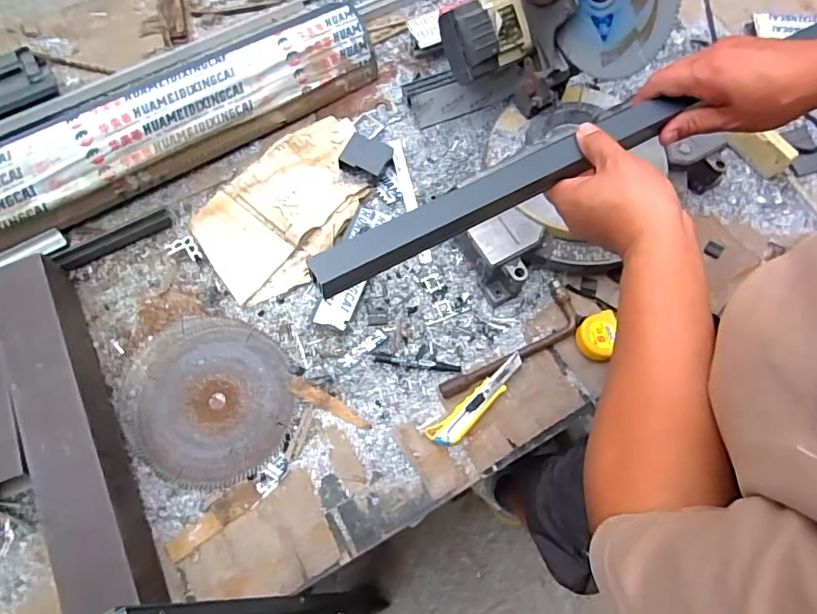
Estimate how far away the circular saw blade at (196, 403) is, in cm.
74.9
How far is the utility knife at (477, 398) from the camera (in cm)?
73.2
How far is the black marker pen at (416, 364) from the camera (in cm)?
75.3
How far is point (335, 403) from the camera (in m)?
0.74
